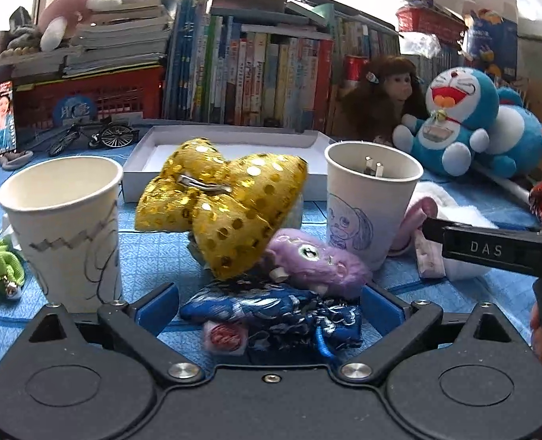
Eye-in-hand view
the depth at the spot at pixel (173, 32)?
0.475 meters
Report the point-to-point distance between the blue patterned pouch located at (274, 316) and the spot at pixel (283, 230).
0.078 meters
Is the spot at pixel (311, 72) further away from the camera than the blue patterned pouch located at (274, 316)?
yes
Looking at this photo, what's the depth of the spot at pixel (249, 308)?
0.137 meters
How far does the camera sit from the spot at pixel (283, 230)?
0.203 meters
The spot at pixel (287, 310) — depth?
0.137 meters
Estimate the distance from the camera to the spot at pixel (65, 95).
0.454 meters
